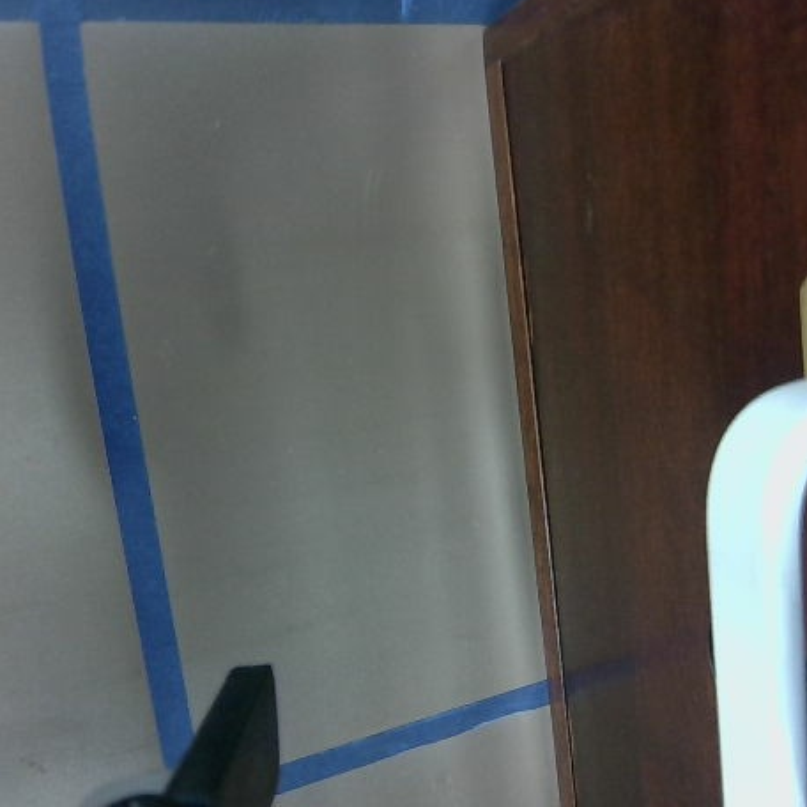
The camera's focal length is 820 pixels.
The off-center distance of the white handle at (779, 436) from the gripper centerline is 4 cm right.
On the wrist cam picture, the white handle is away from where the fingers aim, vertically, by 5 cm up.
